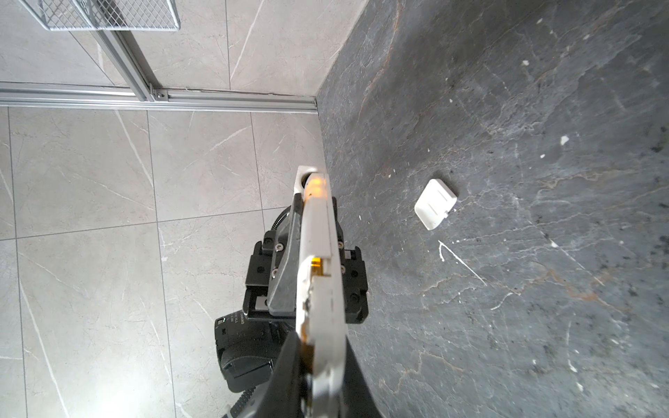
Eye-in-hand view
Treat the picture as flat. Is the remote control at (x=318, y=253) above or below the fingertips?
above

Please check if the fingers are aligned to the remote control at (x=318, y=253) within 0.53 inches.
no

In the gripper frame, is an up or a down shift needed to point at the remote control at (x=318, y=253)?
up

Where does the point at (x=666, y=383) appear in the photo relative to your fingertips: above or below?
below

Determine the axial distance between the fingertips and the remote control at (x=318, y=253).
0.6 inches

